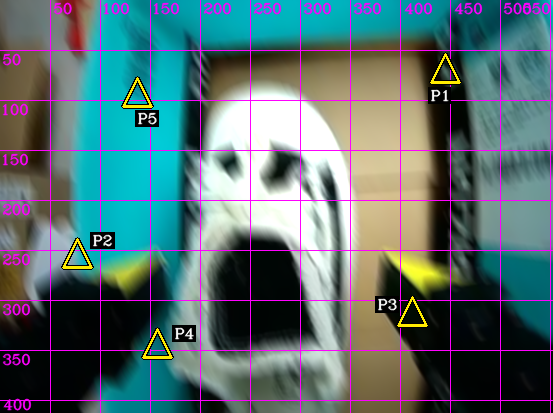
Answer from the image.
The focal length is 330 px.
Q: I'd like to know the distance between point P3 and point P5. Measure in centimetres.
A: 16.0 centimetres.
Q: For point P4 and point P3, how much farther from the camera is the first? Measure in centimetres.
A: 8.2 centimetres.
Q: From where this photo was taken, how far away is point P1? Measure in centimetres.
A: 19.8 centimetres.
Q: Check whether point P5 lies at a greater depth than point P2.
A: Yep.
